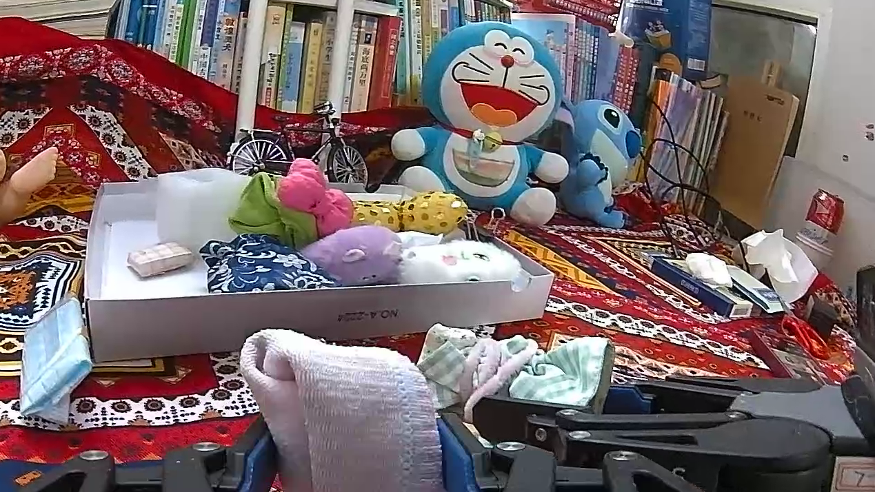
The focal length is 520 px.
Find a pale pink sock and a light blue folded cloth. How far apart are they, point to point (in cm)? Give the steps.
Pale pink sock: at (351, 416), depth ≈ 12.0 cm
Light blue folded cloth: at (51, 358), depth ≈ 19.3 cm
Offset across the image ≈ 13.2 cm
Depth offset = 19.3 − 12.0 = 7.3 cm
Distance = √(offset across the image² + depth offset²) = √(13.2² + 7.3²) = 15.1 cm
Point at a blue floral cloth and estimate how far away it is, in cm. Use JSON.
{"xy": [262, 269], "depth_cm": 28.3}
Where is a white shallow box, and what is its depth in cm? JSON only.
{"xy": [323, 317], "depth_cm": 27.5}
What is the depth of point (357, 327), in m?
0.289
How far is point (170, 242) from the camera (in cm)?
34.8
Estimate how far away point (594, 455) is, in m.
0.144
